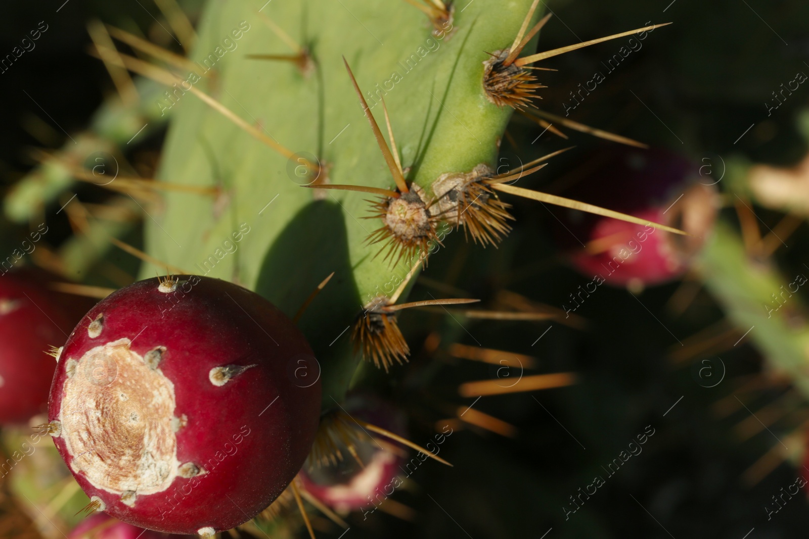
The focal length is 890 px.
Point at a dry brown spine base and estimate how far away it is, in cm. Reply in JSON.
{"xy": [404, 226], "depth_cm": 16.1}
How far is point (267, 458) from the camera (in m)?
0.149
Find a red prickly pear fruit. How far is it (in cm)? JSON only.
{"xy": [642, 199], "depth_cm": 22.0}
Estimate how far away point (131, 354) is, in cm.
14.6
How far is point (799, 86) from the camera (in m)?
0.266
